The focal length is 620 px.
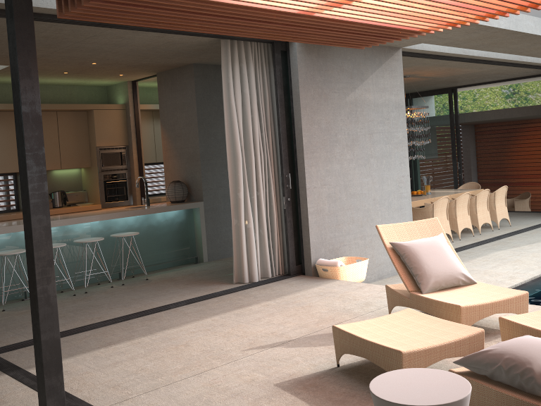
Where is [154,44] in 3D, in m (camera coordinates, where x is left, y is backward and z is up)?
(1.40, -7.45, 1.92)

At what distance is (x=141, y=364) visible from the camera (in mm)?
4861

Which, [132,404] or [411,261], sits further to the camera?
[411,261]

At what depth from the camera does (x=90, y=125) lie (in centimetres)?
1040

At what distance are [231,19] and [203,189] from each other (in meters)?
4.07

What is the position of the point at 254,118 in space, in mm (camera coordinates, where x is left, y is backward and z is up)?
(193, -7575, 1039)

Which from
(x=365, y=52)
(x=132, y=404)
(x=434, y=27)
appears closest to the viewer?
(x=132, y=404)

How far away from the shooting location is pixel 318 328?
5.49 metres

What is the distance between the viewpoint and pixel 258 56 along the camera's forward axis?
302 inches

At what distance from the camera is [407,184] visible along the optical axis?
29.9 feet

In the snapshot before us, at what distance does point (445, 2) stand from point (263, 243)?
3599 millimetres

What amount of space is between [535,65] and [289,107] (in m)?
7.04

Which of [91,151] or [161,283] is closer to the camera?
[161,283]

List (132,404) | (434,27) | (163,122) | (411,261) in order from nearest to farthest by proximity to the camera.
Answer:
(132,404), (411,261), (434,27), (163,122)

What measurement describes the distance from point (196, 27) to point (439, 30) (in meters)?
2.78

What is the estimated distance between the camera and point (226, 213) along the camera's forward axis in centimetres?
958

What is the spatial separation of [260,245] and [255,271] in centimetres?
37

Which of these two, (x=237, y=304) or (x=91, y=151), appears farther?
(x=91, y=151)

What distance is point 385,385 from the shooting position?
302 centimetres

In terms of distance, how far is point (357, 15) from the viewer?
5.71 metres

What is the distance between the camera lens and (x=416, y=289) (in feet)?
17.6

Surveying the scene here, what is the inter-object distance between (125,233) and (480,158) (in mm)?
14345

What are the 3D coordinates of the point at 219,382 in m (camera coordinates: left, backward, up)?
(0.35, -4.35, -1.23)
